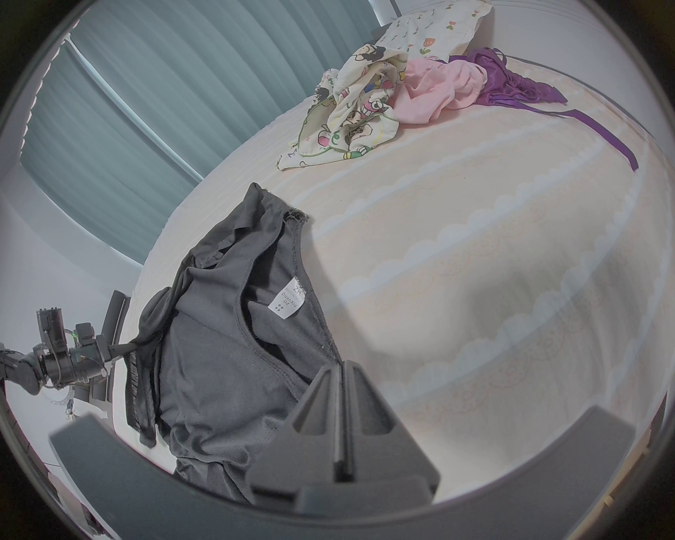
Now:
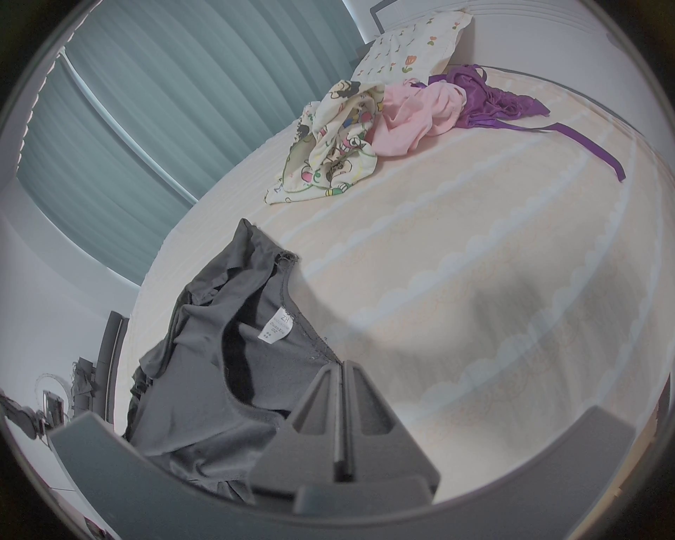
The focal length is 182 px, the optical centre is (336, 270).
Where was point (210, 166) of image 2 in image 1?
[217, 145]
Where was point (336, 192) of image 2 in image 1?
[355, 155]
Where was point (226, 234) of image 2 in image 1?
[235, 201]
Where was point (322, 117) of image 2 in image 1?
[345, 79]
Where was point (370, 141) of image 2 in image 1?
[392, 107]
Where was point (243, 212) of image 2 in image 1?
[254, 179]
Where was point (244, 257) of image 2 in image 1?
[253, 218]
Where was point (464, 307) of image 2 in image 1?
[496, 260]
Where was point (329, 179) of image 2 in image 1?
[348, 143]
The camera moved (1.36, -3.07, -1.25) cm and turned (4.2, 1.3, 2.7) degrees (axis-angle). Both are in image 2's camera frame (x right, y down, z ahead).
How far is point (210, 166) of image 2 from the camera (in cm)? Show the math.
In image 1: (217, 145)
Lens distortion: too large to triangulate
Depth ≈ 113.2 cm
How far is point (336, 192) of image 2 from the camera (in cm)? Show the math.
In image 1: (355, 155)
Lens distortion: too large to triangulate
Depth ≈ 24.8 cm
